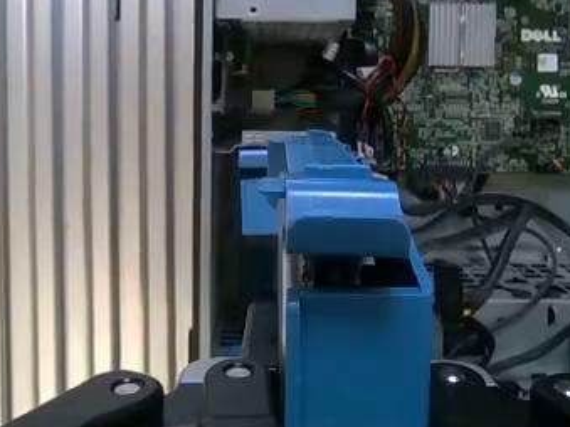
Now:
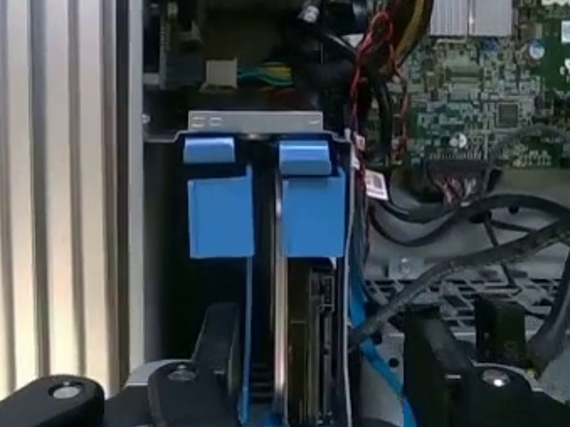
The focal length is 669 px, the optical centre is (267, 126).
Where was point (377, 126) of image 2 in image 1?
[382, 139]
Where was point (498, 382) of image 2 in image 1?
on the gripper
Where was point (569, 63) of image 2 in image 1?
[543, 88]
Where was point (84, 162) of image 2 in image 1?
[150, 163]
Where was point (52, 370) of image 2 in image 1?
[123, 328]
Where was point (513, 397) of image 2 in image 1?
on the gripper
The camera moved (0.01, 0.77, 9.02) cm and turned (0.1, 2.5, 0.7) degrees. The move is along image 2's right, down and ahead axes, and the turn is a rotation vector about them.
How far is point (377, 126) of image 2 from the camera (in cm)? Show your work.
Match in image 1: (382, 139)
Lens distortion: small
Corrected for the turn = (382, 139) rotated by (-0.1, -2.5, -0.7) degrees = (352, 139)
Shift in x = 352 - 377 = -25 px
Pixels from centre = 352 - 267 = 85 px
Depth = (focal length × move right - pixels from centre × move ahead) / shift = (669 × 0.01 - 85 × 9.02) / (-25) = (6.69 - 766.7) / (-25) = -760.01 / (-25) = 30.4 cm
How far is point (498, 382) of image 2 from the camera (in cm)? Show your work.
Match in image 1: it moves with the camera, so can't triangulate
Depth ≈ 11.0 cm
